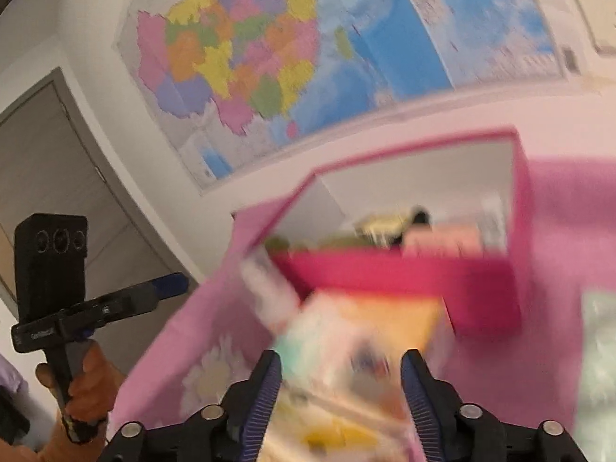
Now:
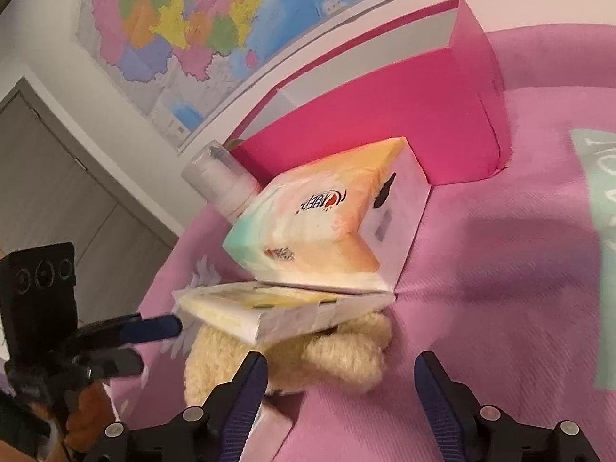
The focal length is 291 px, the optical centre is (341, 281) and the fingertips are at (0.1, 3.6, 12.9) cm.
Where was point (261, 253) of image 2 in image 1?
[305, 380]
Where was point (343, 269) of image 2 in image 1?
[377, 411]
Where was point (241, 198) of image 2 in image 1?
[283, 312]
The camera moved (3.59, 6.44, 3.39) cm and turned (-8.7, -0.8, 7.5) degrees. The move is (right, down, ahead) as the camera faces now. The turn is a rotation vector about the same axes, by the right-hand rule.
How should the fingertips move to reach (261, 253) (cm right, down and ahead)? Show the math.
Match in image 1: (305, 380)
Lens distortion: too large to triangulate
Estimated depth ≈ 18.2 cm
Right of the camera ≈ -5.2 cm
Down from the camera ≈ -1.8 cm
From the fingertips = (right, down, depth) - fingertips = (-5.2, -1.8, 18.2) - (0.1, 3.6, 12.9) = (-5.3, -5.4, 5.3) cm
Would closing now pinch that exact spot? no
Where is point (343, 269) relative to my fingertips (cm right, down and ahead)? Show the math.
Match in image 1: (377, 411)
Lens distortion: too large to triangulate
Estimated depth ≈ 15.1 cm
Right of the camera = (x - centre x) * depth / focal length = (343 - 341) * 15.1 / 291 = 0.1 cm
Down from the camera = (y - centre y) * depth / focal length = (269 - 281) * 15.1 / 291 = -0.6 cm
From the fingertips = (right, down, depth) - fingertips = (0.1, -0.6, 15.1) - (0.1, 3.6, 12.9) = (0.0, -4.2, 2.2) cm
Would closing now pinch that exact spot? no
